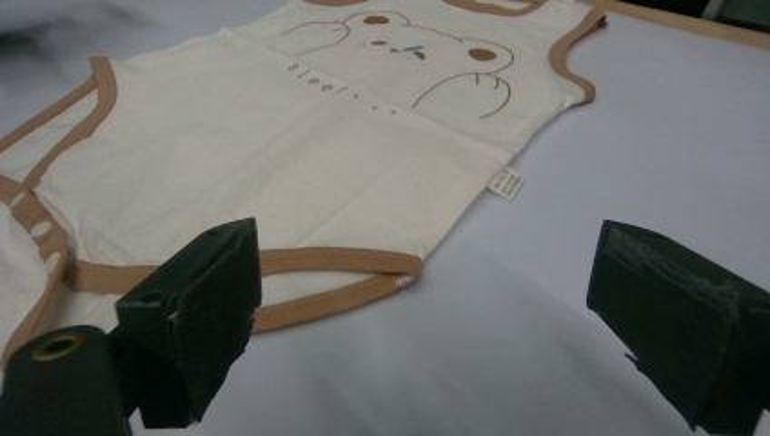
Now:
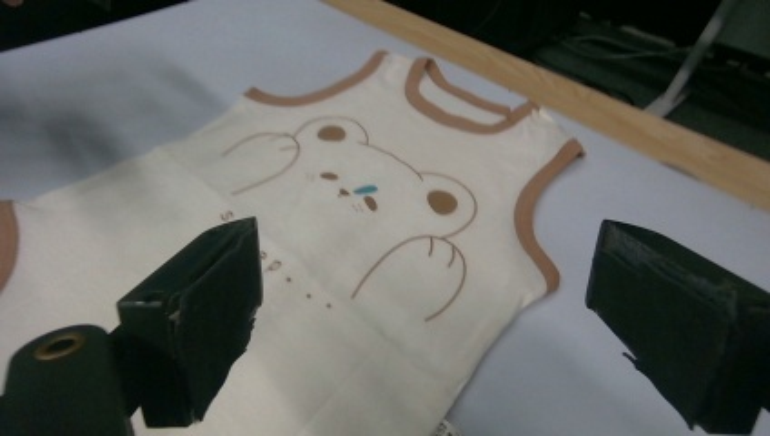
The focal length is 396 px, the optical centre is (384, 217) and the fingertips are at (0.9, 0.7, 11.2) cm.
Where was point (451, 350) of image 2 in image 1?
[506, 131]
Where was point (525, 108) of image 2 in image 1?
out of view
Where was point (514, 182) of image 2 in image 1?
[545, 41]
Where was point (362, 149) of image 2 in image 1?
[405, 28]
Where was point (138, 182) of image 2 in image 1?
[212, 49]
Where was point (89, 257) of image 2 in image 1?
[179, 91]
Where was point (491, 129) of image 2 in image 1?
[519, 12]
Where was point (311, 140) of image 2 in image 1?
[358, 24]
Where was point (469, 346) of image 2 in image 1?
[521, 129]
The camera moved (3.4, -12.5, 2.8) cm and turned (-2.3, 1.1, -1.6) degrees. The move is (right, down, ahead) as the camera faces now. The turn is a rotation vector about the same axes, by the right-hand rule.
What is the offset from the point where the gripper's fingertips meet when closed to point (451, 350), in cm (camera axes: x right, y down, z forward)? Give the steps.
In image 1: (506, 131)
Lens distortion: small
Without the rotation = (506, 131) rotated by (2.3, -1.1, 1.6) degrees = (501, 118)
Shift in y = 118 - 350 = -232 px
Pixels from centre = 118 - 217 = -99 px
Depth = (focal length * move down - pixels from centre * move ahead) / shift = (396 * (-12.5) - (-99) * 2.8) / (-232) = (-4950 - (-277.2)) / (-232) = -4672.8 / (-232) = 20.1 cm
Right of the camera = (x - centre x) * depth / focal length = (451 - 384) * 20.1 / 396 = 3.4 cm
Down from the camera = (y - centre y) * depth / focal length = (350 - 217) * 20.1 / 396 = 6.8 cm
Offset = (right, down, depth) - fingertips = (3.4, 6.8, 20.1) - (0.9, 0.7, 11.2) = (2.5, 6.1, 8.9) cm
Is that point where the fingertips would close? no
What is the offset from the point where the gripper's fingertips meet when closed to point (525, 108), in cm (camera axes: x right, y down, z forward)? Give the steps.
In image 1: out of view, so can't triangulate
Depth ~ 33.1 cm
Right of the camera = (x - centre x) * depth / focal length = (525 - 384) * 33.1 / 396 = 11.8 cm
Down from the camera = (y - centre y) * depth / focal length = (108 - 217) * 33.1 / 396 = -9.1 cm
Offset = (right, down, depth) - fingertips = (11.8, -9.1, 33.1) - (0.9, 0.7, 11.2) = (10.9, -9.8, 21.9) cm
Is that point where the fingertips would close? no
